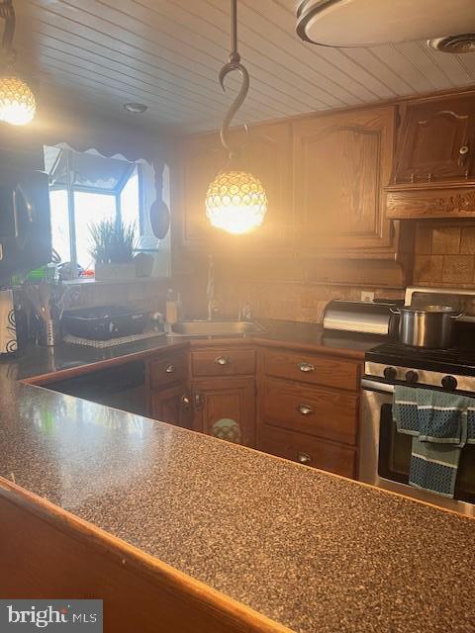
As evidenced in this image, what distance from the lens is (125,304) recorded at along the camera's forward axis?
312 centimetres

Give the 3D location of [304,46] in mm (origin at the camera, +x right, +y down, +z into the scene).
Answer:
(241, -971, 1775)

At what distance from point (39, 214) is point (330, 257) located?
1531 millimetres

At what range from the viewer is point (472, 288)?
2559 millimetres

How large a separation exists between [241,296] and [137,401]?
4.39ft

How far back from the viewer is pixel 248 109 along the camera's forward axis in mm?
2623

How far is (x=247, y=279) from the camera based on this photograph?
340 centimetres

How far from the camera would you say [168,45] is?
5.86 feet

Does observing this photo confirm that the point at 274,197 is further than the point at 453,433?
Yes

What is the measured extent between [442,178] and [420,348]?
2.62 ft

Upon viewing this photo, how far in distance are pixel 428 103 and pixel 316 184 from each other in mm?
681

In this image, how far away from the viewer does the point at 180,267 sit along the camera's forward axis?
341 centimetres

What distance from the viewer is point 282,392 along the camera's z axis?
2.63m

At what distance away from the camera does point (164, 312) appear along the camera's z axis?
332cm

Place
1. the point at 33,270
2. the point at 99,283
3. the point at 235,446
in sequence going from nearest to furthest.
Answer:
the point at 235,446, the point at 33,270, the point at 99,283

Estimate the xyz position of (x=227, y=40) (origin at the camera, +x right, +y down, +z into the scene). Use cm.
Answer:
(-4, -98, 174)

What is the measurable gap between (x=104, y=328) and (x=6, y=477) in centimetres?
149

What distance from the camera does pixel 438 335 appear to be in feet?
7.47

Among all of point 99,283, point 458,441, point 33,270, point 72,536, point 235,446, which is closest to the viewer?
point 72,536

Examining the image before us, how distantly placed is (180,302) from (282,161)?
115cm

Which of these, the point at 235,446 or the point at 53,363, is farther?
the point at 53,363

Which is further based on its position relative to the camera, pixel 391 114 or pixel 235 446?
pixel 391 114

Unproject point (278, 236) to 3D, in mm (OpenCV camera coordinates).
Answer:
(246, -477, 2949)
